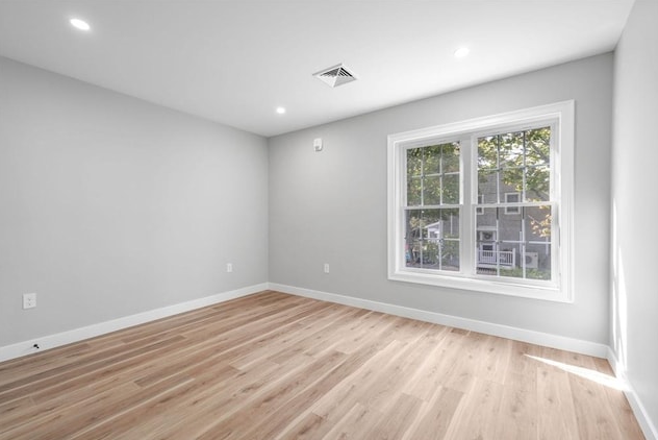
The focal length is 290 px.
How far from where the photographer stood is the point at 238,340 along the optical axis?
2865 mm

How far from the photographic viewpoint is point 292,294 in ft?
15.1

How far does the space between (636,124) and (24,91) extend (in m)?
4.71

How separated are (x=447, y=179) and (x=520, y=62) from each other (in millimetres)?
1276

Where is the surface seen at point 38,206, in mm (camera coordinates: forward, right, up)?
(2654, -2662, 120)

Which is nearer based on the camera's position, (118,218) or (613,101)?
(613,101)

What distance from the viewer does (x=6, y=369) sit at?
2.32 meters

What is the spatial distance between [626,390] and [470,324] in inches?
49.0

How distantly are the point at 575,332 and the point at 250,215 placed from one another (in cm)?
417

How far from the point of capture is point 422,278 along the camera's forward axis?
3.41 metres

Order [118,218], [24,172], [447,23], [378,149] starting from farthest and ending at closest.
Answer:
[378,149] > [118,218] > [24,172] > [447,23]

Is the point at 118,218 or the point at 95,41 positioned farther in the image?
the point at 118,218

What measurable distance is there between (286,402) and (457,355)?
155 cm

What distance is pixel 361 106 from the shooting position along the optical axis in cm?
365

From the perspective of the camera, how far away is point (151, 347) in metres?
2.71

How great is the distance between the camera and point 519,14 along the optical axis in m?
2.00

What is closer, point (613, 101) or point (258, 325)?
point (613, 101)

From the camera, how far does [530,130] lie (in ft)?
9.58

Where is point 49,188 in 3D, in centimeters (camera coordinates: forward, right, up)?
(272, -262, 30)

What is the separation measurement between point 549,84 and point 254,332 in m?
3.75

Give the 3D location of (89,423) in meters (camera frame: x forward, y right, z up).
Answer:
(1.69, -1.40, -1.19)

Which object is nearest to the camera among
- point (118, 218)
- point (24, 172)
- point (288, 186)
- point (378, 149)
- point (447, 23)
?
point (447, 23)

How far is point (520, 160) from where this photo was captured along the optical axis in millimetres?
2968
